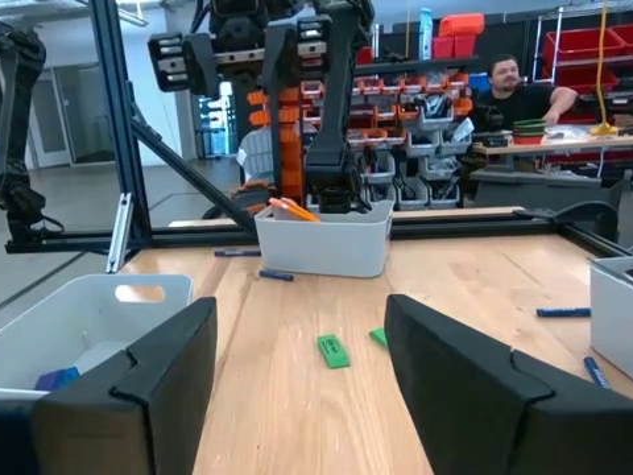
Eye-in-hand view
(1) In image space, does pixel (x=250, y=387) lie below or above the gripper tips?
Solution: below
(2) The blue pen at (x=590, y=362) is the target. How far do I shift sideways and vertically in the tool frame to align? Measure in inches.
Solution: right 10.9 in and down 6.9 in
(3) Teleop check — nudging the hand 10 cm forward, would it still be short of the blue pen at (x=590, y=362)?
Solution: yes
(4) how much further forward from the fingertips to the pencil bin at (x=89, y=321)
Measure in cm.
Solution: 30.9 cm
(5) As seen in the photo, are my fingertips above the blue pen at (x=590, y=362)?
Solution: yes
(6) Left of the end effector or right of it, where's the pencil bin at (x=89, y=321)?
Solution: left
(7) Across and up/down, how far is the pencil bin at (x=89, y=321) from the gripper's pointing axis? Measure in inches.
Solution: left 7.8 in and down 7.6 in
